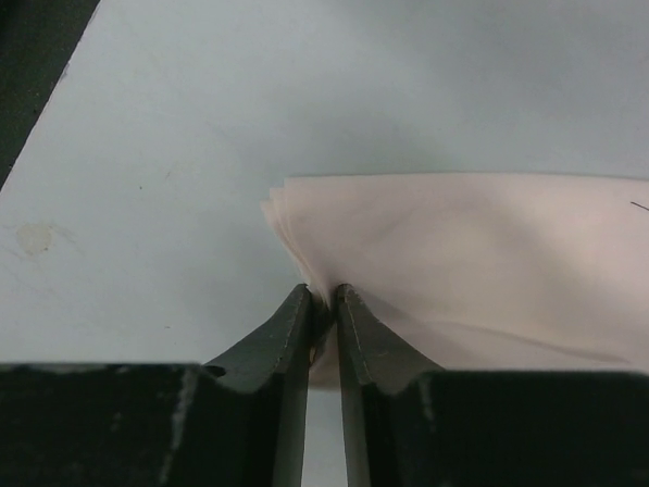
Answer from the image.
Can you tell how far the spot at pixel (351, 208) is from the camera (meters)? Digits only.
0.144
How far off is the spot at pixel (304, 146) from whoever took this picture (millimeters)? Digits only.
140
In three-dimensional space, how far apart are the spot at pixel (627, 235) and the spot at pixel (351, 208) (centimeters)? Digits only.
10.3
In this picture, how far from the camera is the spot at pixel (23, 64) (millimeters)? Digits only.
138
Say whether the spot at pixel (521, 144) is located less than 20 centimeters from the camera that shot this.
Yes.
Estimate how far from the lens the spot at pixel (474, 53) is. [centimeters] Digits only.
13.5
